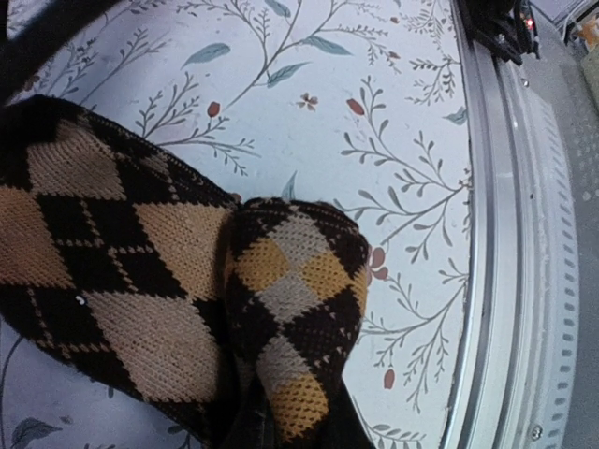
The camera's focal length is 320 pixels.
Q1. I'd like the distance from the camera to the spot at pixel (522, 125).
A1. 19.9 cm

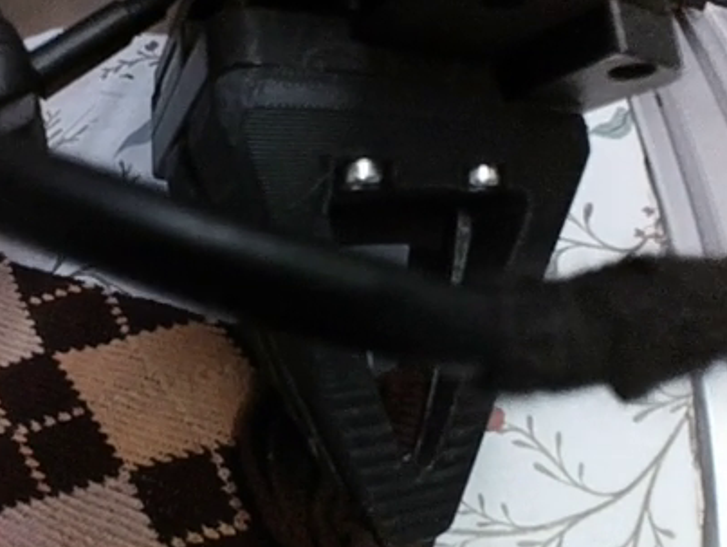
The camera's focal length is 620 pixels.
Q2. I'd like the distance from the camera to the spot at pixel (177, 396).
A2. 11.8 cm

